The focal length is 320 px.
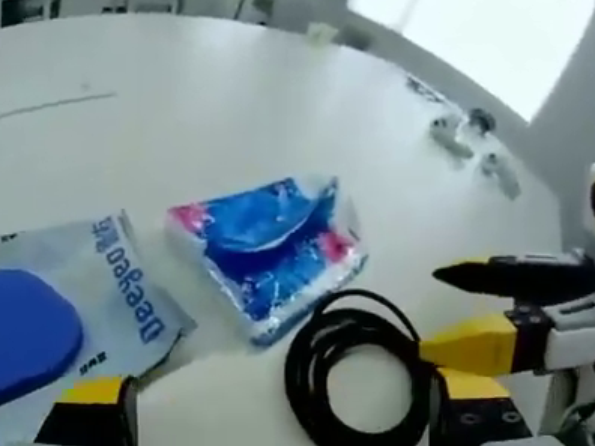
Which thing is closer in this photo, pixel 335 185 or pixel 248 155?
pixel 335 185

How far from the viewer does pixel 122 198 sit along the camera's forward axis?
0.710 ft

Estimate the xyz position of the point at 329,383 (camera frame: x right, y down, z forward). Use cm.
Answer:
(2.1, 9.7, 17.6)

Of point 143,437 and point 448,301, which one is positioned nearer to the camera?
point 143,437

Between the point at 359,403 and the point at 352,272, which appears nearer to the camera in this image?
the point at 359,403

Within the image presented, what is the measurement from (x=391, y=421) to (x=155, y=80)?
46.8 centimetres

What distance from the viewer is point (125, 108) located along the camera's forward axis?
1.005 feet

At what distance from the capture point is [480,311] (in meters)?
0.287

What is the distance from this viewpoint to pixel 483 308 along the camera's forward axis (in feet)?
0.958

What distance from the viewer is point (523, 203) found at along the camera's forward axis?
0.694 m

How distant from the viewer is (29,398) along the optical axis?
0.095 meters

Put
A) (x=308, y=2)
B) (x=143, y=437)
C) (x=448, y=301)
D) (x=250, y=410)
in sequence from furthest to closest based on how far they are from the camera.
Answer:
(x=308, y=2), (x=448, y=301), (x=250, y=410), (x=143, y=437)

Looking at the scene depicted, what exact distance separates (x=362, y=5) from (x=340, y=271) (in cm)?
262.4

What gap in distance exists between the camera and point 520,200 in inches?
27.63

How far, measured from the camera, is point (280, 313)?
19.2 cm

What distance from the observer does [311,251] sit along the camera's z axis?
24.4 cm

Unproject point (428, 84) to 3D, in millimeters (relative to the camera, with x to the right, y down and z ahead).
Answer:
(936, -977, 1971)

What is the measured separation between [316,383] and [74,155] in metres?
0.265

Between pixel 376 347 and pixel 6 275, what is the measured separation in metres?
0.244

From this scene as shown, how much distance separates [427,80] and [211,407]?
234.7 centimetres

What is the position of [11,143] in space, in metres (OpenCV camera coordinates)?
(-0.268, -0.083, 0.205)

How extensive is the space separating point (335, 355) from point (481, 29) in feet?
7.549

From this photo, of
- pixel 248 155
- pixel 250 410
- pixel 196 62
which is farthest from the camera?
pixel 196 62
